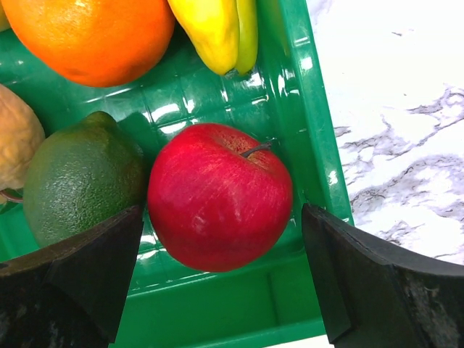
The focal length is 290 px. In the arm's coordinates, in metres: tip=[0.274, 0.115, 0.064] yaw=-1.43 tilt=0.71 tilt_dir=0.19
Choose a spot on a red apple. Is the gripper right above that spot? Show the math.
Red apple: pixel (220, 199)
Spot straight below the gripper: (223, 213)
Offset right in the picture ~ 0.001 m
Offset up in the picture ~ 0.013 m
Picture right, in the arm's axes = (cos(yaw), sin(yaw)) = (cos(-1.43), sin(-1.43)) = (0.140, -0.990)
Picture up, in the arm's axes = (-sin(yaw), cos(yaw)) = (0.990, 0.140)
Move = offset right * picture right + offset up * picture up = 0.001 * (0.140, -0.990) + 0.013 * (0.990, 0.140) = (0.013, 0.001) m
New position = tip + move = (0.274, 0.115) + (0.013, 0.001) = (0.287, 0.116) m
Length of the move = sqrt(0.013**2 + 0.001**2) = 0.013 m
Lined up (within 0.02 m)? 0.013 < 0.02, so yes
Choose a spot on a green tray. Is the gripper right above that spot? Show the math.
Green tray: pixel (259, 304)
Spot straight below the gripper: (223, 213)
Offset right in the picture ~ 0.019 m
Offset up in the picture ~ -0.063 m
Picture right, in the arm's axes = (cos(yaw), sin(yaw)) = (cos(-1.43), sin(-1.43)) = (0.140, -0.990)
Picture up, in the arm's axes = (-sin(yaw), cos(yaw)) = (0.990, 0.140)
Move = offset right * picture right + offset up * picture up = 0.019 * (0.140, -0.990) + (-0.063) * (0.990, 0.140) = (-0.060, -0.028) m
New position = tip + move = (0.274, 0.115) + (-0.060, -0.028) = (0.214, 0.087) m
Length of the move = sqrt((-0.060)**2 + (-0.028)**2) = 0.066 m
Lined up (within 0.02 m)? 0.066 >= 0.02, so no
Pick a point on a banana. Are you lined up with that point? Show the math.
Banana: pixel (210, 22)
Spot straight below the gripper: (223, 213)
Offset right in the picture ~ -0.002 m
Offset up in the picture ~ 0.090 m
Picture right, in the arm's axes = (cos(yaw), sin(yaw)) = (cos(-1.43), sin(-1.43)) = (0.140, -0.990)
Picture up, in the arm's axes = (-sin(yaw), cos(yaw)) = (0.990, 0.140)
Move = offset right * picture right + offset up * picture up = -0.002 * (0.140, -0.990) + 0.090 * (0.990, 0.140) = (0.089, 0.015) m
New position = tip + move = (0.274, 0.115) + (0.089, 0.015) = (0.363, 0.130) m
Length of the move = sqrt(0.089**2 + 0.015**2) = 0.090 m
Lined up (within 0.02 m)? 0.090 >= 0.02, so no
